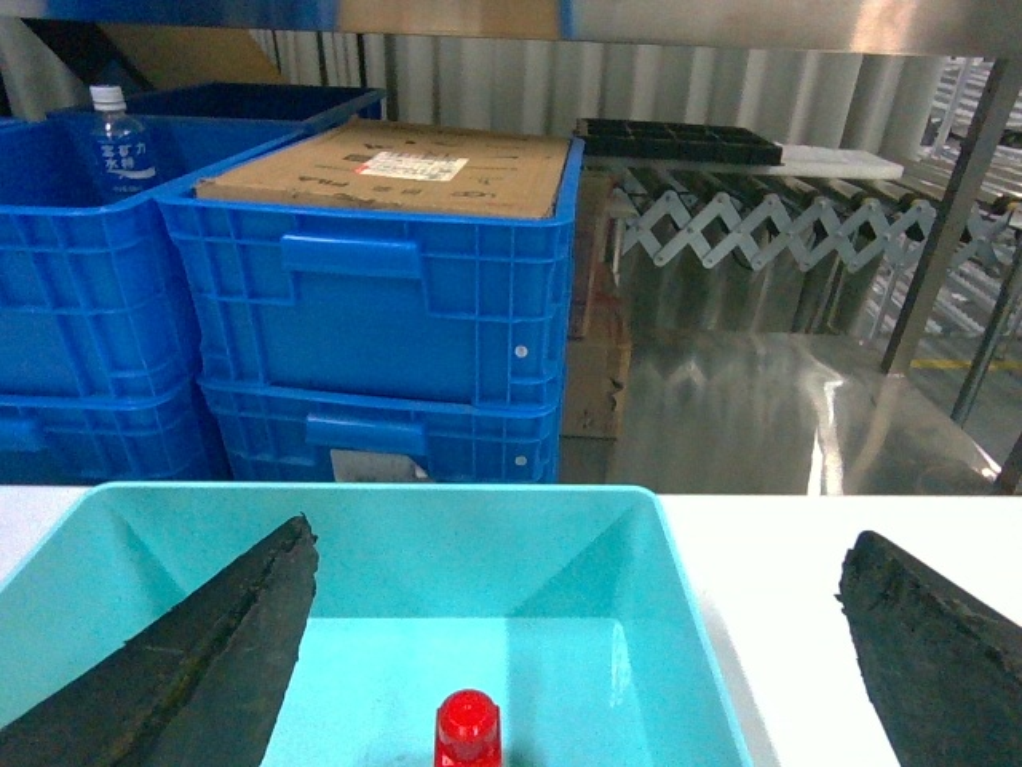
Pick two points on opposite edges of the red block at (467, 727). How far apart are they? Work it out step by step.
Physical span ≈ 2.9 cm
Edge pixels: (436, 727), (500, 727)
Apparent span = 500 − 436 = 64 px
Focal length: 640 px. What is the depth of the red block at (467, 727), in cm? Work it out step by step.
Distance from the camera = focal length × physical span ÷ apparent span = 640 × 2.9 ÷ 64 = 29.0 cm
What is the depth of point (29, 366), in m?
0.510
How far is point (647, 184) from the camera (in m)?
1.413
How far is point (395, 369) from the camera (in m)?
0.531
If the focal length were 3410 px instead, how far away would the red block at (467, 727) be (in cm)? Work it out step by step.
Distance from the camera = focal length × physical span ÷ apparent span = 3410 × 2.9 ÷ 64 = 154.5 cm
